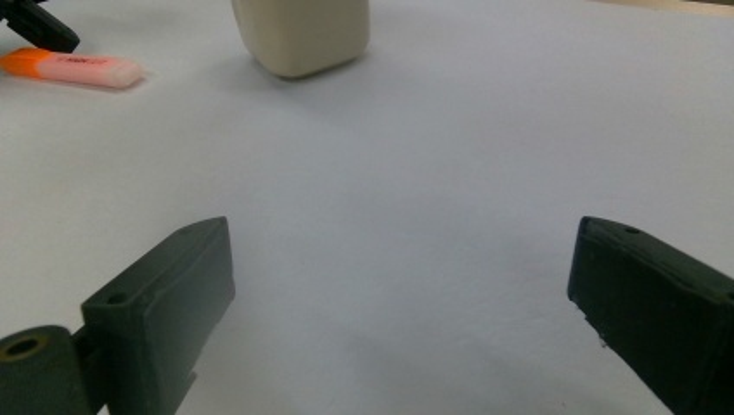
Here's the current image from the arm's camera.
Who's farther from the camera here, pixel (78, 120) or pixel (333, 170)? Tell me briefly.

In this photo, of pixel (78, 120) and pixel (333, 170), the more distant one is pixel (78, 120).

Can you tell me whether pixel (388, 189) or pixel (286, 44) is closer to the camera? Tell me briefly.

The nearer to the camera, of pixel (388, 189) and pixel (286, 44), is pixel (388, 189).

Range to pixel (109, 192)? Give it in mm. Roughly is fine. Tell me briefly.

The camera is separated from pixel (109, 192) by 193 millimetres.

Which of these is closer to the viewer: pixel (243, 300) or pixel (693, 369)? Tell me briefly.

Between pixel (243, 300) and pixel (693, 369), the one that comes first in depth is pixel (693, 369).

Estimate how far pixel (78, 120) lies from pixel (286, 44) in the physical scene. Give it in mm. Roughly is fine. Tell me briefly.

The actual distance between pixel (286, 44) and pixel (78, 120) is close to 147 millimetres.

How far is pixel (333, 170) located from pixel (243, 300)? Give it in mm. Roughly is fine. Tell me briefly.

The real-world distance between pixel (333, 170) and pixel (243, 300) is approximately 79 millimetres.

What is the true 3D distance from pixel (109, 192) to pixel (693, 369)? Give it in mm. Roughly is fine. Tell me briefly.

Between pixel (109, 192) and pixel (693, 369), the distance is 230 millimetres.

